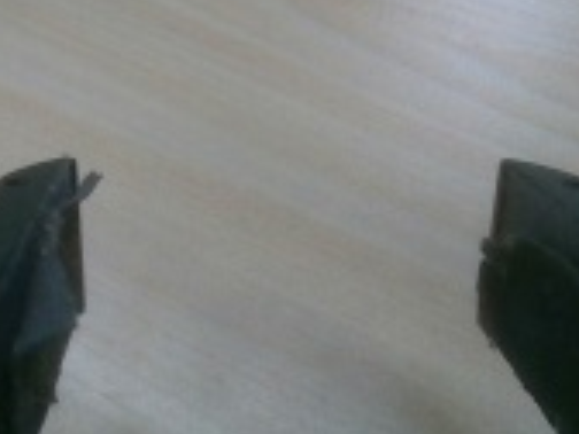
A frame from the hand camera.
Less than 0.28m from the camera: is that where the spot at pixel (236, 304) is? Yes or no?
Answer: Yes
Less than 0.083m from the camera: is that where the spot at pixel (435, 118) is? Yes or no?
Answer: No
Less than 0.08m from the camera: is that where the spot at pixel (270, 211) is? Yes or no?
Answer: No
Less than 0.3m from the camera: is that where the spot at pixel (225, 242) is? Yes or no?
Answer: Yes
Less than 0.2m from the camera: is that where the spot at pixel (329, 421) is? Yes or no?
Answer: Yes
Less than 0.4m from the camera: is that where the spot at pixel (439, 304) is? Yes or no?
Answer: Yes
